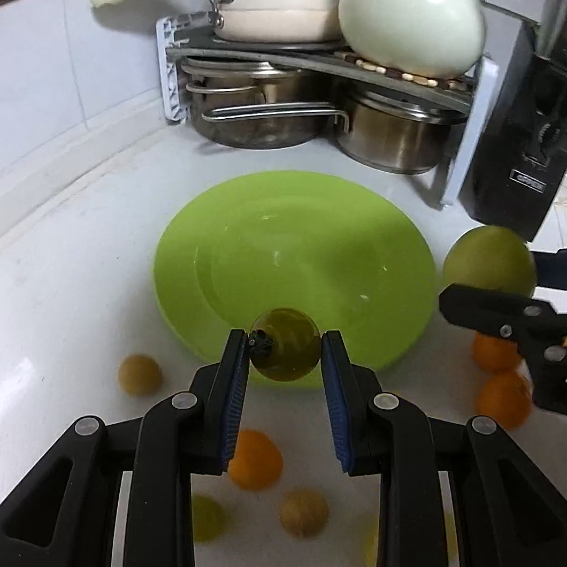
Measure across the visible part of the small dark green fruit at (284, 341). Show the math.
Physical size ≈ 2.8 cm
Edges: (283, 307), (286, 382)
Size in the image = √((286 − 283)² + (382 − 307)²) = 75 px
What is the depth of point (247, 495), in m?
0.15
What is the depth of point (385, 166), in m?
0.38
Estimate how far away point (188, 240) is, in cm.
26.2
